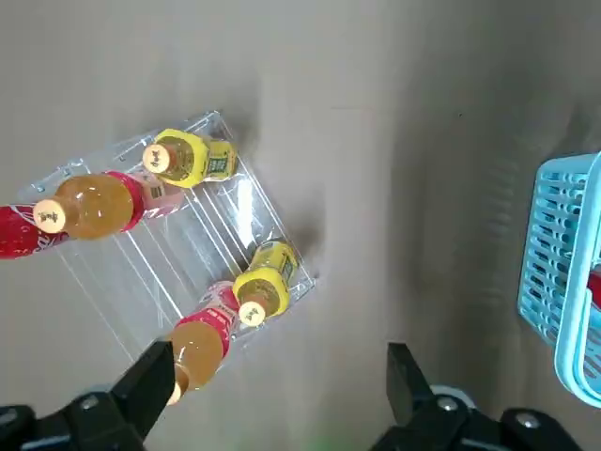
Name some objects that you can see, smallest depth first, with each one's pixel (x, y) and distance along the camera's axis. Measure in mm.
- orange juice bottle: [86, 207]; 327 mm
- red soda can: [20, 236]; 330 mm
- orange juice bottle: [200, 341]; 381 mm
- yellow label bottle: [181, 159]; 386 mm
- yellow label bottle: [262, 292]; 414 mm
- blue plastic basket: [562, 245]; 468 mm
- clear plastic tray: [142, 281]; 627 mm

